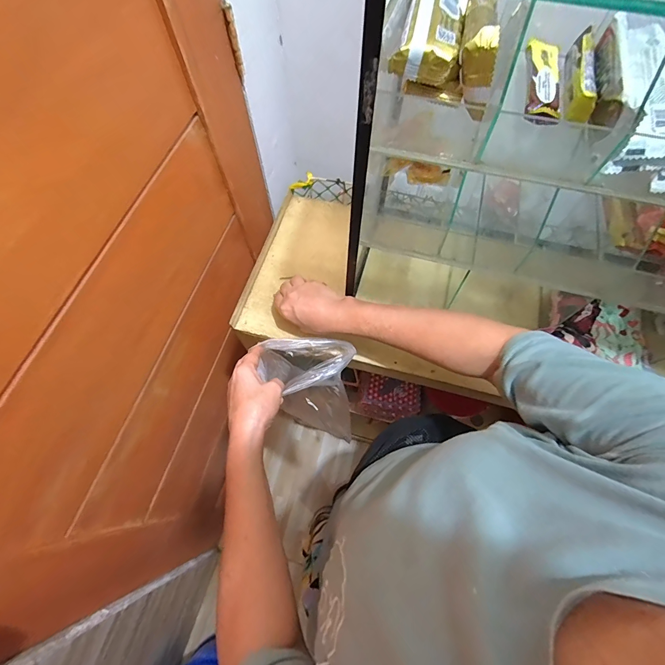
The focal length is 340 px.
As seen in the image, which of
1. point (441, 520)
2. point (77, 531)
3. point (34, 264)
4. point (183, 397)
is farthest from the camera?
point (183, 397)

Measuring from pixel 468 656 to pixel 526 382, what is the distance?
0.222 m

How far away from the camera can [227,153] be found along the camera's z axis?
62.3 centimetres

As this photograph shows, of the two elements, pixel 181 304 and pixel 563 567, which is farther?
pixel 181 304

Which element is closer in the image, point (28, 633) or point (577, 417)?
point (577, 417)

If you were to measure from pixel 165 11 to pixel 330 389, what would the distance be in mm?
526

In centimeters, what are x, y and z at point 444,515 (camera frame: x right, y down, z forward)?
(8.6, 14.1, 26.0)

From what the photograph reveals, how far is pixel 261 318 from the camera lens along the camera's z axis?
1.772 ft

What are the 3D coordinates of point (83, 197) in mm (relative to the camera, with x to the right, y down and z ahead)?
(-278, -150, 379)

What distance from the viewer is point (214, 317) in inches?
29.48

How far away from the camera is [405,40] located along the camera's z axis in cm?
29.6

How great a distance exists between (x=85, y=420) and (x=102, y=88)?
415 millimetres

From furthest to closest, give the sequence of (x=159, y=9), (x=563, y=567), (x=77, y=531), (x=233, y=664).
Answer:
(x=77, y=531) → (x=159, y=9) → (x=233, y=664) → (x=563, y=567)

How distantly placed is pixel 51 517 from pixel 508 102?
0.762 metres

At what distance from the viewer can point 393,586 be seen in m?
0.230

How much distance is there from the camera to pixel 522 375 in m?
0.328

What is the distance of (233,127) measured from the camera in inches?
24.34

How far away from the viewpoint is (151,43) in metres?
0.414

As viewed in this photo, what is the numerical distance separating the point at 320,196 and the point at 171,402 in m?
0.499

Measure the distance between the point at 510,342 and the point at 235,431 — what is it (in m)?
0.310

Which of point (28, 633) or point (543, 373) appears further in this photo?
point (28, 633)

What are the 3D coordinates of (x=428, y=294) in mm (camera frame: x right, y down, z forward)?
(160, -63, 566)

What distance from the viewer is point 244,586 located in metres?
0.305
